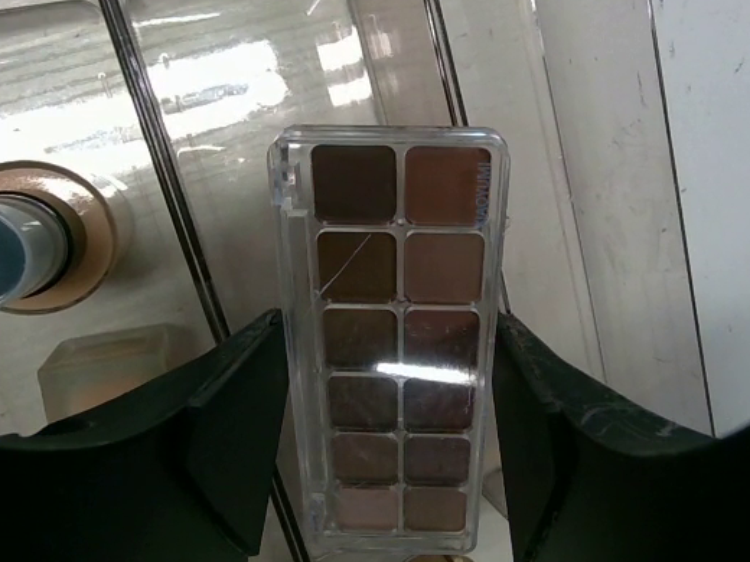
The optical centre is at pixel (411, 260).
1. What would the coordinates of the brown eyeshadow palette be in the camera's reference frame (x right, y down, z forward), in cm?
(-0.4, 0.5, 13.8)
